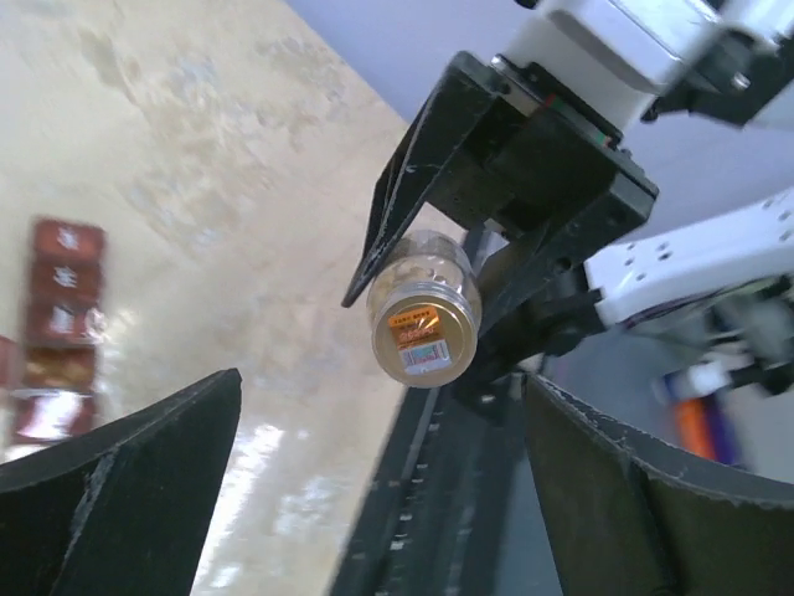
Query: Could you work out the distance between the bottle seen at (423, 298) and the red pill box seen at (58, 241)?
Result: Somewhere around 26.4 cm.
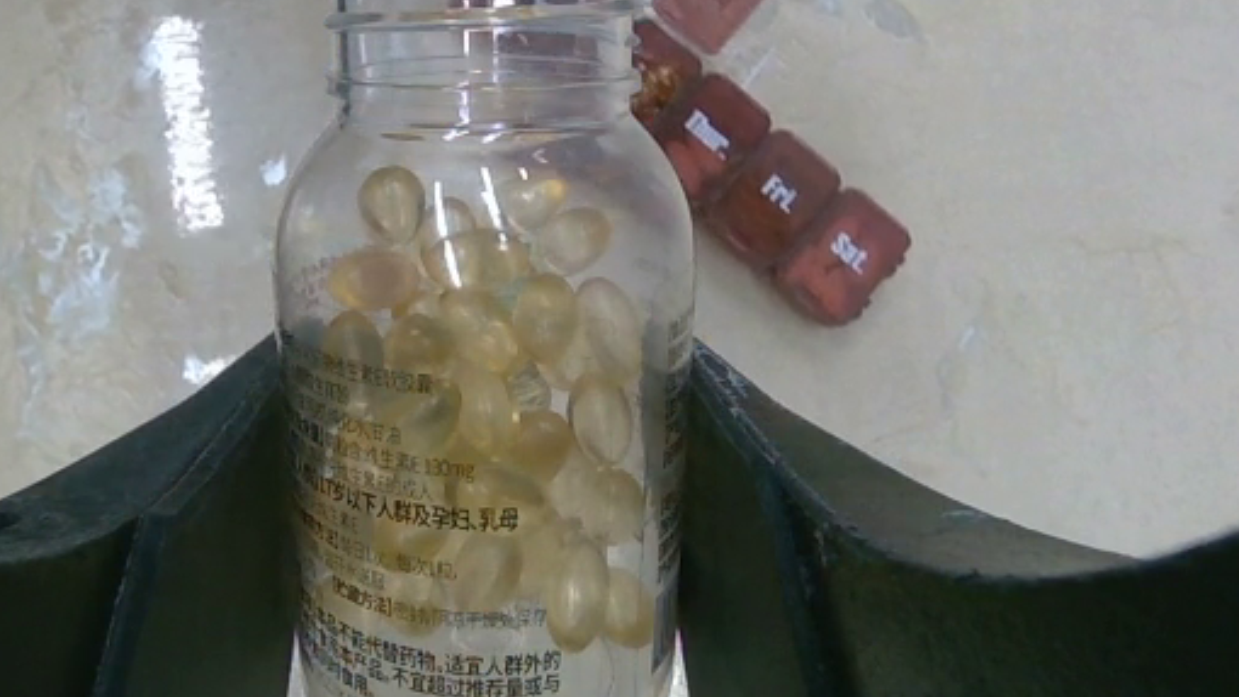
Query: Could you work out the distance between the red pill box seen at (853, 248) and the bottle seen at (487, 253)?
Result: Somewhere around 22.9 cm.
